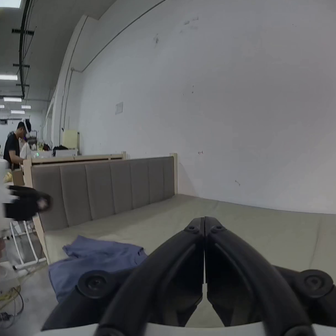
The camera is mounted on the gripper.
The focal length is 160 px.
measured depth of the crumpled blue shirt at (99, 254): 566mm.
the surface at (246, 139) depth (from camera): 1005mm.
est. distance the crumpled blue shirt at (99, 254) to the surface at (250, 191): 1024mm.
the surface at (233, 265) camera distance: 61mm.
deeper object, the surface at (250, 191) vs the surface at (113, 92): The surface at (113, 92).
